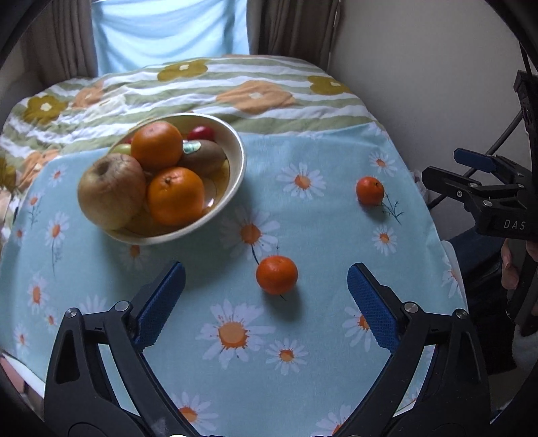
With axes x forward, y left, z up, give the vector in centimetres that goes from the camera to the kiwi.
(21.2, 7.0, 5.1)
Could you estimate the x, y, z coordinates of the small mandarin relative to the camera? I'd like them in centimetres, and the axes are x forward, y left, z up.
(16.1, -0.8, -5.6)
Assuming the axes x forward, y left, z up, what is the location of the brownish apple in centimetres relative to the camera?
(13.0, 12.4, 1.1)
